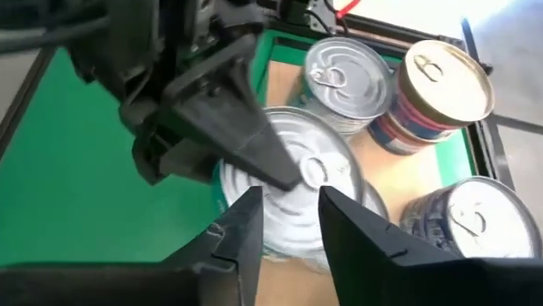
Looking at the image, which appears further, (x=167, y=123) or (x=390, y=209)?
(x=390, y=209)

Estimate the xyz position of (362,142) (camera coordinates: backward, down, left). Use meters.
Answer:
(-0.313, -0.011, -0.096)

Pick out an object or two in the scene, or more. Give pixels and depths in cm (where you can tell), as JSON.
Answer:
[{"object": "gold-lidded tin", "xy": [444, 80], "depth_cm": 25.7}, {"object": "teal-labelled tin", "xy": [294, 217], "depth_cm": 16.4}, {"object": "silver lid", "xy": [321, 172]}]

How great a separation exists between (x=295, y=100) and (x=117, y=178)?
268 mm

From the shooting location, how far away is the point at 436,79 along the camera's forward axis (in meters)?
0.254

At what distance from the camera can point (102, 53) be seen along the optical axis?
154mm

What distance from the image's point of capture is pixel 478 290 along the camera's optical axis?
38 millimetres

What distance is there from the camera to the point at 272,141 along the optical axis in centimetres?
16.3

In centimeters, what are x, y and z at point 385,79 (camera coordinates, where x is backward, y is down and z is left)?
(-27.1, -6.7, -10.4)

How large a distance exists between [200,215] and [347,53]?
271mm

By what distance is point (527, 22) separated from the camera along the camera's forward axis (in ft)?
8.315

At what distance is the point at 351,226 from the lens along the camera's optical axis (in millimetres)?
77

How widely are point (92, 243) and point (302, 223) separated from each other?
31.0 cm

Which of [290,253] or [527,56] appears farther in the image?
[527,56]

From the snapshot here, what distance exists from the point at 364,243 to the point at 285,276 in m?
0.195

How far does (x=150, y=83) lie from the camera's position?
14.9cm

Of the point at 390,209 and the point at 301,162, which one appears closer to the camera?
the point at 301,162

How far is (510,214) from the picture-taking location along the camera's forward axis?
24.1 cm
